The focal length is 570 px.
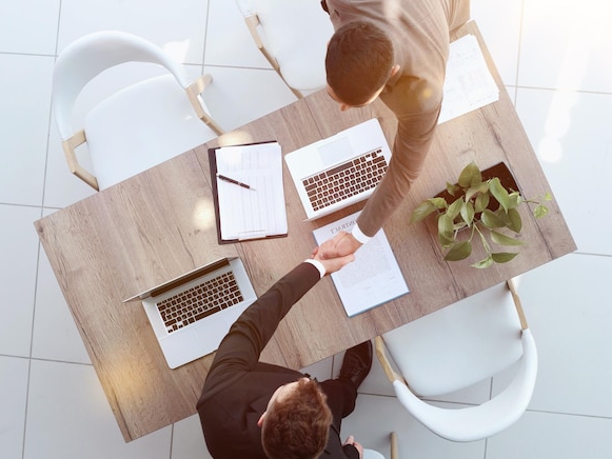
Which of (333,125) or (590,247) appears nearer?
(333,125)

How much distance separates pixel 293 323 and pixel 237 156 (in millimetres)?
580

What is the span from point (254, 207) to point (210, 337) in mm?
449

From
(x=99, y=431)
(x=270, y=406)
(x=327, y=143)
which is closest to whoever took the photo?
(x=270, y=406)

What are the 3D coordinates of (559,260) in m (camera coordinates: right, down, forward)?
(1.16, 0.14, 2.57)

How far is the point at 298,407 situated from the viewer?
4.93 feet

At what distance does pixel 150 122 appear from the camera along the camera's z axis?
223 centimetres

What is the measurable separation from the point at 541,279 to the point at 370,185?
1.22 m

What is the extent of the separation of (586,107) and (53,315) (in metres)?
2.71

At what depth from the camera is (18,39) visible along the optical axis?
2.84m

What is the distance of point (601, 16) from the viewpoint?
259cm

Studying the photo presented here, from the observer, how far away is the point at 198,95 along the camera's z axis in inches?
86.5

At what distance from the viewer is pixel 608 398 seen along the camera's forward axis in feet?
8.32

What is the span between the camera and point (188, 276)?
1809mm

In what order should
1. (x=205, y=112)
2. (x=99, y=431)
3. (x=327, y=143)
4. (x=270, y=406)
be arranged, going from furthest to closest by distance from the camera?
(x=99, y=431)
(x=205, y=112)
(x=327, y=143)
(x=270, y=406)

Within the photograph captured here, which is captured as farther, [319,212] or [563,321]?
[563,321]

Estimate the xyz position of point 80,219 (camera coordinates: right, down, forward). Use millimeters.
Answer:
(-769, -34, 1933)

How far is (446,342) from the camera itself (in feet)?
6.91

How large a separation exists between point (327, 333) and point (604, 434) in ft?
5.13

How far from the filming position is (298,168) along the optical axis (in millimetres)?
1833

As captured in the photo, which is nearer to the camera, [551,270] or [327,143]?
[327,143]

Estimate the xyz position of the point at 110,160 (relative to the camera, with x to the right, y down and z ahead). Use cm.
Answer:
(-78, -27, 224)

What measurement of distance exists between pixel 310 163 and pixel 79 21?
1709 millimetres
